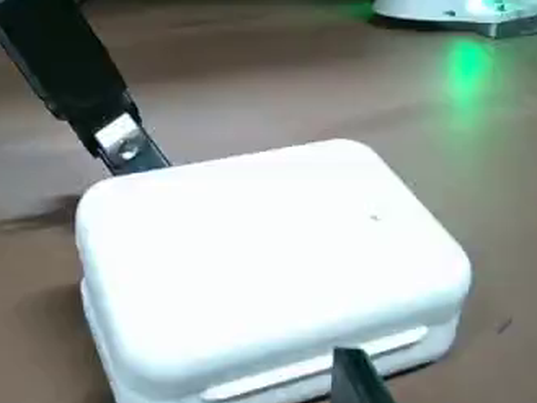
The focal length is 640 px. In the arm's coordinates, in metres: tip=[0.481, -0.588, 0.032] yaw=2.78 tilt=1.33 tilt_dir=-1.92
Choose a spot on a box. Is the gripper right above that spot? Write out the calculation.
Box: at (273, 273)
Where the gripper would land: (152, 372)
Offset right in the image ≈ 0.032 m
Offset up in the image ≈ 0.025 m
Image right, in the arm's axes = (cos(yaw), sin(yaw)) = (cos(2.78), sin(2.78)) = (-0.935, 0.354)
Image up, in the arm's axes = (-sin(yaw), cos(yaw)) = (-0.354, -0.935)
Move = offset right * image right + offset up * image up = 0.032 * (-0.935, 0.354) + 0.025 * (-0.354, -0.935) = (-0.039, -0.012) m
Target = tip + move = (0.481, -0.588) + (-0.039, -0.012) = (0.442, -0.600) m
Length of the move = sqrt((-0.039)^2 + (-0.012)^2) = 0.041 m
Lined up (within 0.02 m)? 0.041 >= 0.02, so no
